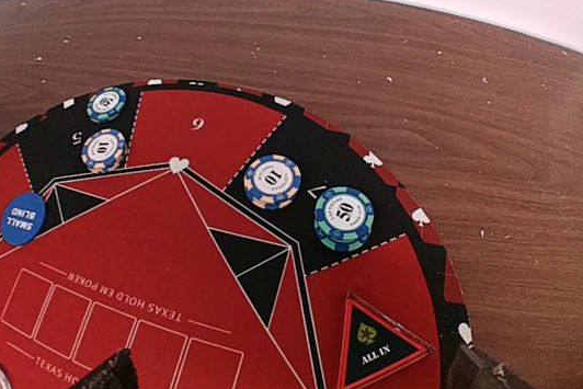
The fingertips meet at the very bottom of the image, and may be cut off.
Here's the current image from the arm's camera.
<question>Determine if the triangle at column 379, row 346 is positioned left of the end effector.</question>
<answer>No.</answer>
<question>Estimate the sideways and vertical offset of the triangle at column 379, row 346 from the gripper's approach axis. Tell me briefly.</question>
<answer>Go 5.2 centimetres right and 9.1 centimetres down.</answer>
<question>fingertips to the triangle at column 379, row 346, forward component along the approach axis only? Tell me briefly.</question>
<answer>Close to 8.7 centimetres.</answer>
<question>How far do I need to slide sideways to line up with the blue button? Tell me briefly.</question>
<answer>22.2 centimetres left, roughly.</answer>
